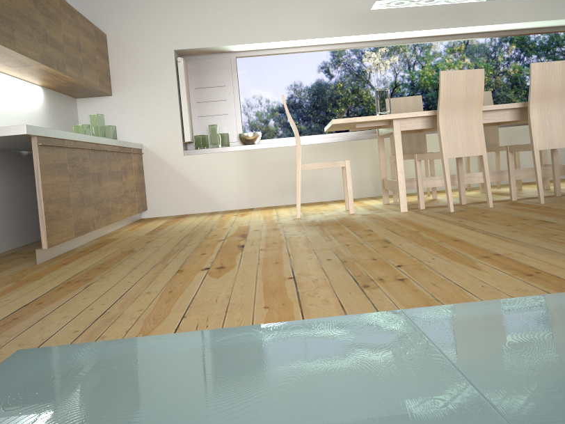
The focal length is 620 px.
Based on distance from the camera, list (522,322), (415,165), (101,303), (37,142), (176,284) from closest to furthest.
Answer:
(522,322), (101,303), (176,284), (37,142), (415,165)

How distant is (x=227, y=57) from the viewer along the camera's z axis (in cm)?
700

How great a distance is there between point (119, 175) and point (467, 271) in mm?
3956

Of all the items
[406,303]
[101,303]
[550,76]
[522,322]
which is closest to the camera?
[522,322]

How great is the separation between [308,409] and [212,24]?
599 centimetres

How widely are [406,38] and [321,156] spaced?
5.84 ft

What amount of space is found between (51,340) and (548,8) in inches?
261

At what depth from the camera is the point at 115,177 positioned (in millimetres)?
5404

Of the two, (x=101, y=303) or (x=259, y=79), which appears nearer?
(x=101, y=303)

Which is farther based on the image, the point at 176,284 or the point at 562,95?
the point at 562,95

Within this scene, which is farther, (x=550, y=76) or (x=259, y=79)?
(x=259, y=79)

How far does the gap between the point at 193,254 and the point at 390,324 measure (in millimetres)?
1947

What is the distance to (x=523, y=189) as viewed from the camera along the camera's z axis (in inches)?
234

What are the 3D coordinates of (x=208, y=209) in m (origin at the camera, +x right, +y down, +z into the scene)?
(-0.81, -0.03, 6.76)

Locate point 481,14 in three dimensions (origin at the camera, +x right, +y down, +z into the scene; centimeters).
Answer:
(221, -219, 669)

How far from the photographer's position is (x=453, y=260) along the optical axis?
2.53 meters

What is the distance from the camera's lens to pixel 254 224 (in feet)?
16.0

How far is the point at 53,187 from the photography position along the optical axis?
3.83 metres

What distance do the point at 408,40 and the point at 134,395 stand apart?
21.2 feet

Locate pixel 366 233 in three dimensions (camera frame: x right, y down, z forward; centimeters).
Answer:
(50, 13, 367)

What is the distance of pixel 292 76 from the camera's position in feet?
23.3

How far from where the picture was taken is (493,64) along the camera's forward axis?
282 inches

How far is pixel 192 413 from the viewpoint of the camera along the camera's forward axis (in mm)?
1214
